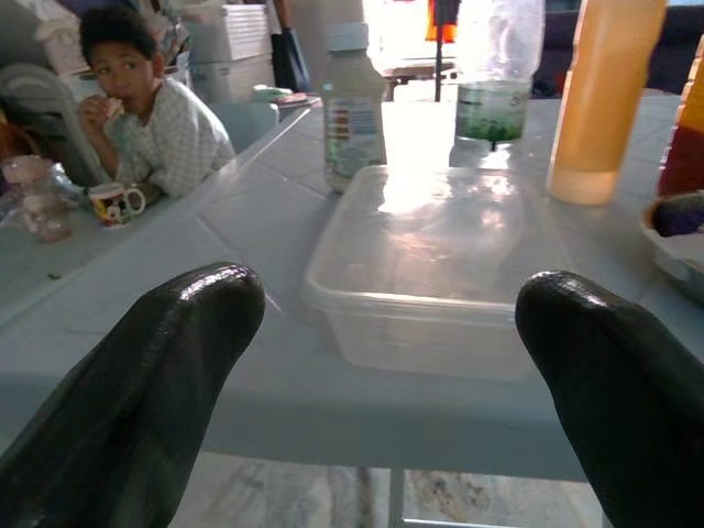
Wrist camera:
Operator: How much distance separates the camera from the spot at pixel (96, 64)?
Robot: Depth: 41.0 in.
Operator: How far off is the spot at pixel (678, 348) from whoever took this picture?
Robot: About 2.6 in.
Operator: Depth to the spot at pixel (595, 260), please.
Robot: Its depth is about 11.6 in.
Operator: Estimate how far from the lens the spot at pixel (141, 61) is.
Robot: Close to 42.3 in.
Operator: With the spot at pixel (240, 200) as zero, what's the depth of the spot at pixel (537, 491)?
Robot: Roughly 20.5 in farther from the camera.
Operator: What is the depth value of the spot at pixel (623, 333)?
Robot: It's roughly 2.7 in from the lens.
